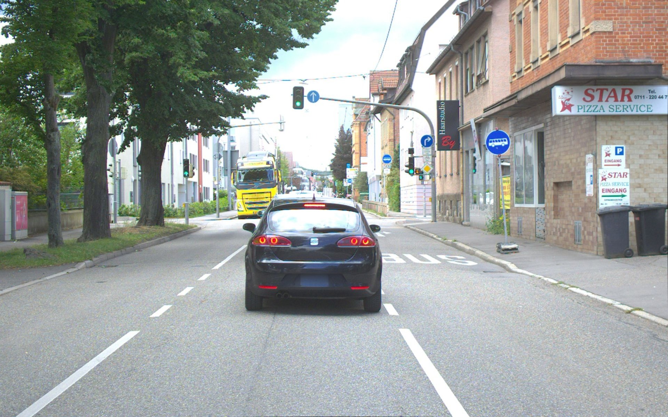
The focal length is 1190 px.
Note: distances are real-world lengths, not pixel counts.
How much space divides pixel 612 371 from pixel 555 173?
67.5 ft

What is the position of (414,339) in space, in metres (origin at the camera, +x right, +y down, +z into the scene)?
(0.87, 1.41, 12.53)

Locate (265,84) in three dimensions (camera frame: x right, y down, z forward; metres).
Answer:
(-2.70, -4.84, 48.50)

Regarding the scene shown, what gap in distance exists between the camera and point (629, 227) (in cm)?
2429

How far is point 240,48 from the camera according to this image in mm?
48126

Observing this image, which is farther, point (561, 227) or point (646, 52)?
point (561, 227)

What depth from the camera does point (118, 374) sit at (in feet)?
32.6

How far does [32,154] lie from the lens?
43730 mm

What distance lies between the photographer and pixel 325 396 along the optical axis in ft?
28.7

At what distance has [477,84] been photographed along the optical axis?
4683 cm

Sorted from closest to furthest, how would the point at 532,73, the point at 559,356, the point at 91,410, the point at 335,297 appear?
1. the point at 91,410
2. the point at 559,356
3. the point at 335,297
4. the point at 532,73

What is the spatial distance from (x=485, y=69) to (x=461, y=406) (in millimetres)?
36036

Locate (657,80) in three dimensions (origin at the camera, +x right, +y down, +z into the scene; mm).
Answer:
(6678, -2535, 24453)

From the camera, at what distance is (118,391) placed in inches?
359

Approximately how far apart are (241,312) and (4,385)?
219 inches

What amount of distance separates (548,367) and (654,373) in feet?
3.05

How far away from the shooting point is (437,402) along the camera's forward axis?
8.75 m

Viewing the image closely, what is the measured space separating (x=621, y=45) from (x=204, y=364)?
56.0 ft

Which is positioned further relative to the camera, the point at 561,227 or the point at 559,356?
the point at 561,227

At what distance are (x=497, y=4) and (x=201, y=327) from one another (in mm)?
33488

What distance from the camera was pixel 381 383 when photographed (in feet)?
30.9

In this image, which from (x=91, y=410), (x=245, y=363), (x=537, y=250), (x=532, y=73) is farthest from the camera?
(x=532, y=73)

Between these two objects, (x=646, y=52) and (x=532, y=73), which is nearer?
(x=646, y=52)
